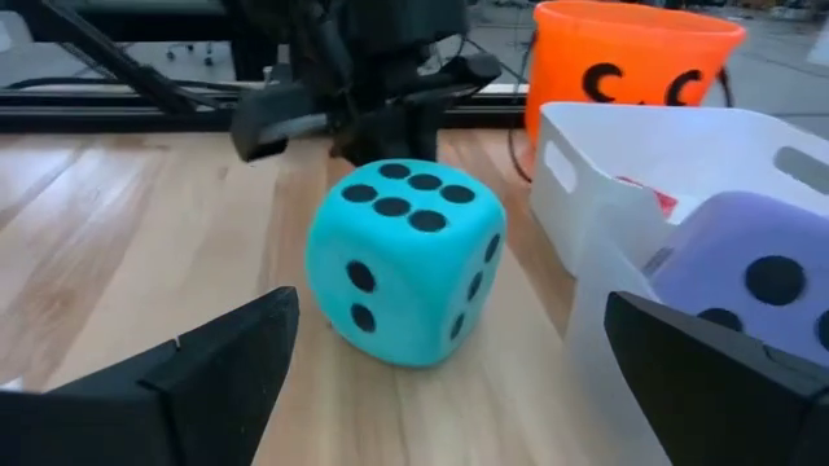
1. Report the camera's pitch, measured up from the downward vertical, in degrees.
~54 deg
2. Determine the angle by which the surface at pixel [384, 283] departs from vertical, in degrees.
~2 deg
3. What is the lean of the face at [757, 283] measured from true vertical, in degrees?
~46 deg
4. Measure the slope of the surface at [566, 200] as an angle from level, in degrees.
~85 deg
